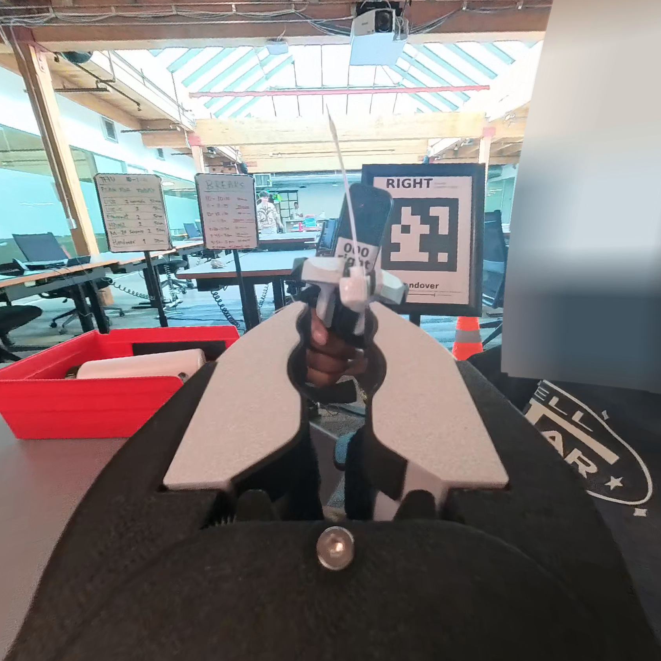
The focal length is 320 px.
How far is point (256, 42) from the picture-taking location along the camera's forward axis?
3.468 meters

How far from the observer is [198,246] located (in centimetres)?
465.3

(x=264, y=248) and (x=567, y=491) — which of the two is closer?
(x=567, y=491)

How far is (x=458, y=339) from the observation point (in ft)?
4.856

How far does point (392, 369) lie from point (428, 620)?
56 millimetres

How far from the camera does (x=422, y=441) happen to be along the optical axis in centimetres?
7.0

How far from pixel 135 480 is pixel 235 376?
0.108ft

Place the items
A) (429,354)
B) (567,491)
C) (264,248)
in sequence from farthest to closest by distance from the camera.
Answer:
1. (264,248)
2. (429,354)
3. (567,491)

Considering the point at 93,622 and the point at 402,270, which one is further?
the point at 402,270

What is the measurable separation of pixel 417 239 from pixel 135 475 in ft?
2.129

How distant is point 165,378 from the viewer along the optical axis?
413mm

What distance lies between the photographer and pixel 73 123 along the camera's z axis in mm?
4993

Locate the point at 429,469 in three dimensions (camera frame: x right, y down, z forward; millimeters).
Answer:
(20, 28, 64)

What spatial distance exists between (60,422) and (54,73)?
6421 millimetres

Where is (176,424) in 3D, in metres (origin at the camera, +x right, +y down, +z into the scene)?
(-0.036, 0.022, 0.076)

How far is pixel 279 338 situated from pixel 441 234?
2.009 feet

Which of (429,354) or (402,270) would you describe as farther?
(402,270)

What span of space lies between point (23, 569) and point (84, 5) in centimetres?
521.8

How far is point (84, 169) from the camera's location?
5.106 m

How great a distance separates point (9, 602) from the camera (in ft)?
0.876

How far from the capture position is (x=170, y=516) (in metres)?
0.058

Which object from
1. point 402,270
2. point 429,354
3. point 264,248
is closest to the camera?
point 429,354

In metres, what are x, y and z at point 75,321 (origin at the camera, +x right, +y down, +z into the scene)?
(-2.907, -0.102, 3.729)
